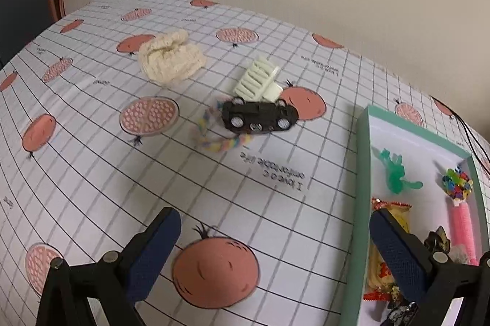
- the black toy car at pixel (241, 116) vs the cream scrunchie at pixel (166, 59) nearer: black toy car
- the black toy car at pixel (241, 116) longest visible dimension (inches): 2.9
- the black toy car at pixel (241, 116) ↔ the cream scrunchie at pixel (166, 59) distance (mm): 135
